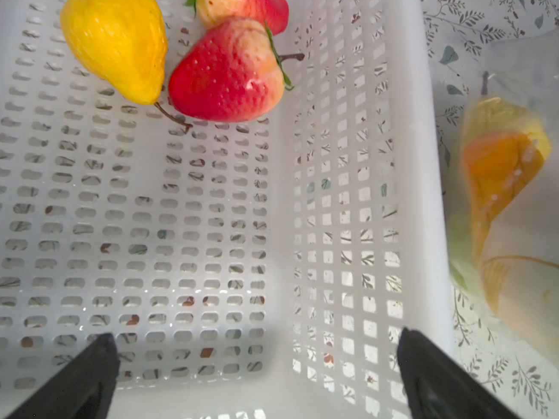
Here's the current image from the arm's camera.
Would the gripper still be short of the yellow fruit @ (114,31) after advancing 0.2 meters in the direction it points? True or false?

False

Would moving the gripper 0.04 meters in its pointing direction leave it still before the white perforated plastic basket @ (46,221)? True or false?

True

In the end effector frame, what up/down move lines me up with the yellow fruit @ (114,31)? Tell me briefly.

Roughly 0.087 meters up.

